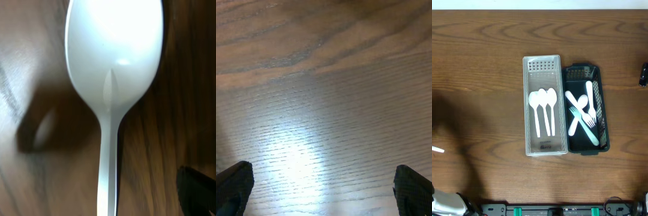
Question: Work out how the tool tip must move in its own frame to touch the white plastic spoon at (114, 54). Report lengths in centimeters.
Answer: 1.4 centimetres to the right, then 5.6 centimetres up, then 1.4 centimetres forward

